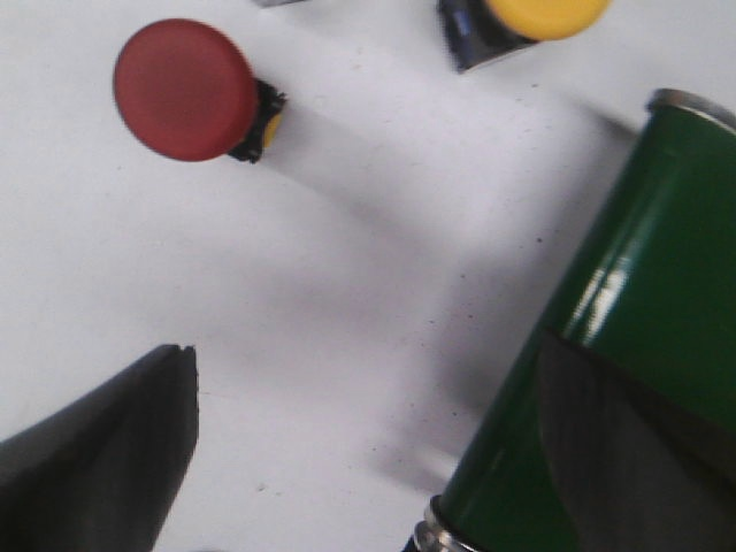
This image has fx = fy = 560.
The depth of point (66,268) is 23.4 cm.
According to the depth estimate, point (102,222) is 23.2 cm from the camera.
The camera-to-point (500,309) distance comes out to 24.5 cm.
